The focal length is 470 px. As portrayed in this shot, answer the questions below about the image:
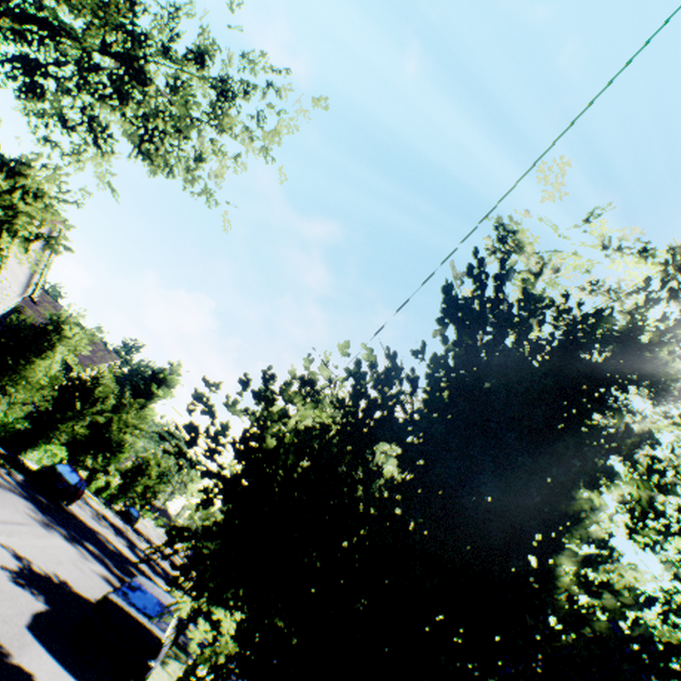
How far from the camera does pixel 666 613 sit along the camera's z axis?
12.7 ft

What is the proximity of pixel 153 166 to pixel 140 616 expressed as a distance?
542 inches

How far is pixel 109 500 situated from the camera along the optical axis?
55700mm

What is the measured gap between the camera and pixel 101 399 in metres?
24.8

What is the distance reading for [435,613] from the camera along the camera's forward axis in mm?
3469

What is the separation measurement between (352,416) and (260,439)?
77 centimetres

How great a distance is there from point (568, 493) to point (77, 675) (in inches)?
391

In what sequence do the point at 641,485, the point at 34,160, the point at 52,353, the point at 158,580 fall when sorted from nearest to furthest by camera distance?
the point at 641,485 → the point at 34,160 → the point at 52,353 → the point at 158,580

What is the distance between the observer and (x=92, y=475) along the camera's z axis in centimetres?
4531

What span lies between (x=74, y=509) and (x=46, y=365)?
15.0m

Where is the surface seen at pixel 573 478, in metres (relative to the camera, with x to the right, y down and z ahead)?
(1.74, 1.04, 3.60)

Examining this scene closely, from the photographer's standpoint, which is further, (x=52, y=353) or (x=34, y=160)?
(x=52, y=353)

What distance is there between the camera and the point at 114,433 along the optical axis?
3010 centimetres

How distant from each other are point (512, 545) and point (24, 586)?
11905 mm

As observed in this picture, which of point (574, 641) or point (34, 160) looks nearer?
point (574, 641)

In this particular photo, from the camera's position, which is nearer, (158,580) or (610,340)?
(610,340)

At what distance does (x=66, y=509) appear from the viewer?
83.7ft

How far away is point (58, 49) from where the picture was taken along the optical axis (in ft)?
42.1

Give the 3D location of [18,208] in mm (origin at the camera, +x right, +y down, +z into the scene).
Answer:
(-8125, -3318, 11799)

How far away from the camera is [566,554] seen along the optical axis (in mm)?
2808

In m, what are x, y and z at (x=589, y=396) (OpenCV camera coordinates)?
(2.07, 0.47, 3.99)

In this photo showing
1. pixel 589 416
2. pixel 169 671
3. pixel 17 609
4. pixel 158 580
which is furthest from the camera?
pixel 158 580

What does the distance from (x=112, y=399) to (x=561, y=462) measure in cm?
2588
